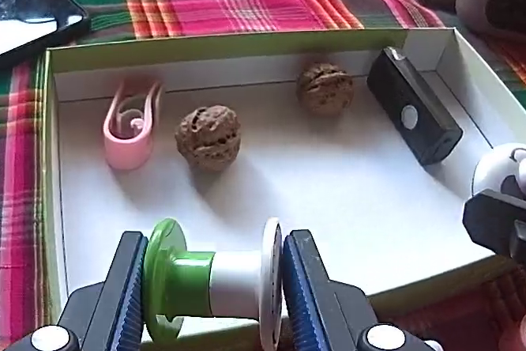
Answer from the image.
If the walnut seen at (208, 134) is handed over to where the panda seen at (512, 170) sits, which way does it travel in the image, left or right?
Right

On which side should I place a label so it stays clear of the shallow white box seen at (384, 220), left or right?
Left

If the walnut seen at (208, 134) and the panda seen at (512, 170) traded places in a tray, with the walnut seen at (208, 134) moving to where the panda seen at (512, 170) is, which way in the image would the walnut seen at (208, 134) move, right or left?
Right

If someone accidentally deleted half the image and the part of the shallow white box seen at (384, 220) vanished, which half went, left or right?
Right

